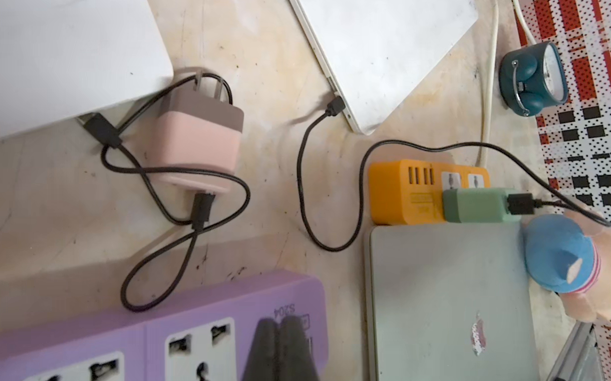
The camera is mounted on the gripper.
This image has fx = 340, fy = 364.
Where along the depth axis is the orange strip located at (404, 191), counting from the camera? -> ~27.2 centimeters.
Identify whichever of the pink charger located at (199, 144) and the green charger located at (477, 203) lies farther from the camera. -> The green charger.
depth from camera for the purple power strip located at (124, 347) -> ~13.5 centimeters.
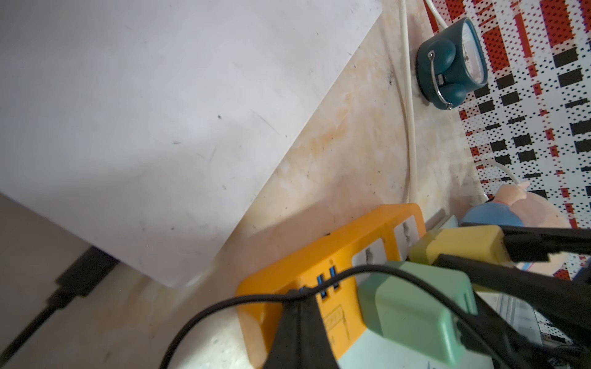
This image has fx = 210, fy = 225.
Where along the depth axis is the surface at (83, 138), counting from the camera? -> ~7.4 centimeters.
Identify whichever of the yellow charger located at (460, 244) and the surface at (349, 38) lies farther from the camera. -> The surface at (349, 38).
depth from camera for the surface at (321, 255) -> ~12.1 centimeters.
